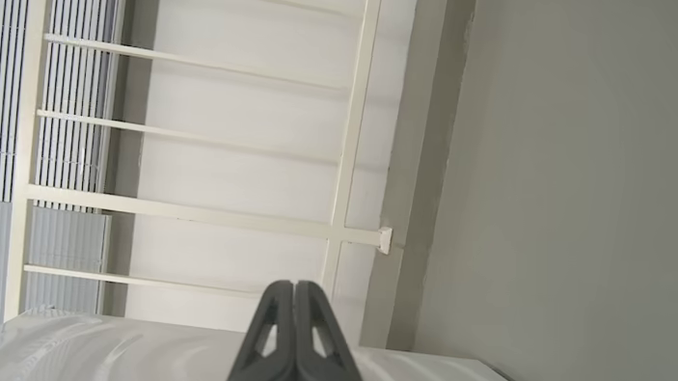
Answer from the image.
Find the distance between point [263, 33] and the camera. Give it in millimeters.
Roughly 1119 millimeters.
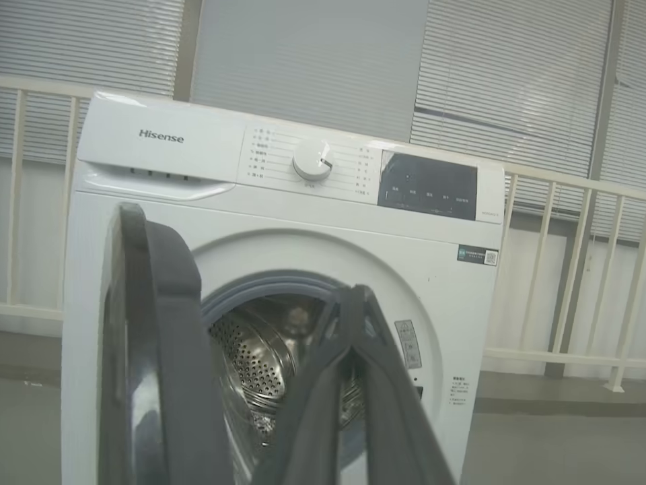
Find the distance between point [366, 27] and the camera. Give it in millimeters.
Roughly 1094 millimeters.
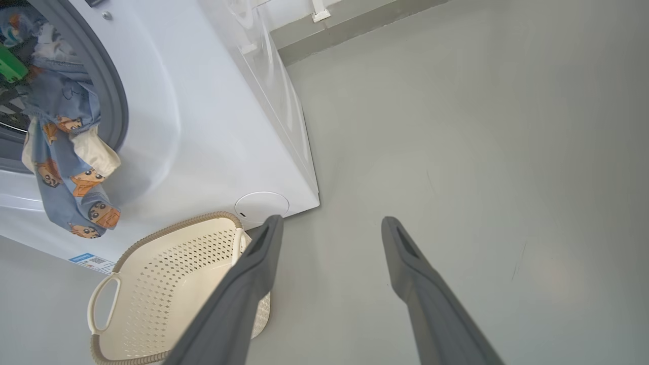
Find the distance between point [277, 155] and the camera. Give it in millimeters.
Roughly 405 millimeters.
